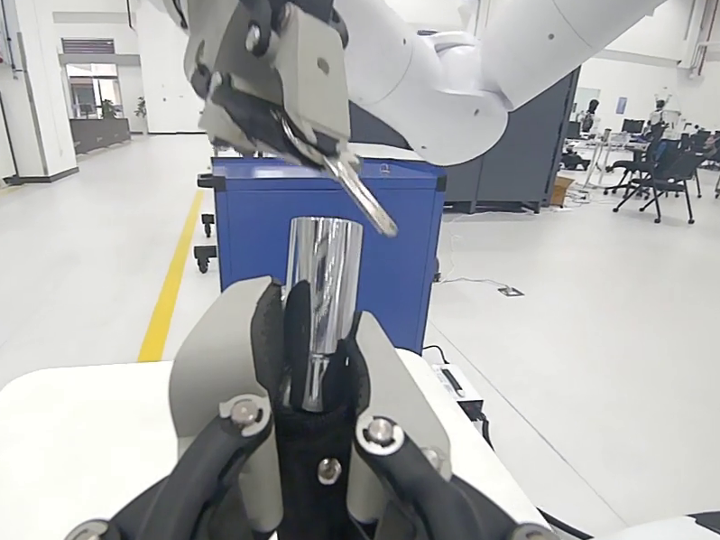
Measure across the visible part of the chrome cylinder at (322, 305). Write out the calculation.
Actual size: about 4.8 cm
Edge pixels: (318, 401), (327, 216)
Size in the image = sqrt((327 - 318)^2 + (401 - 216)^2) = 185 px
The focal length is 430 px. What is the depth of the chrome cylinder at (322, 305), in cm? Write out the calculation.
Depth = focal length * actual size / size in the image = 430 * 4.8 / 185 = 11.2 cm
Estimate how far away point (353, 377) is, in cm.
10.8
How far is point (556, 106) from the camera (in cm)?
416.3
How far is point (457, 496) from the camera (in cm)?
7.7
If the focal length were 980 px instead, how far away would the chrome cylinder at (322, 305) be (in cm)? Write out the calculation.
Depth = focal length * actual size / size in the image = 980 * 4.8 / 185 = 25.4 cm
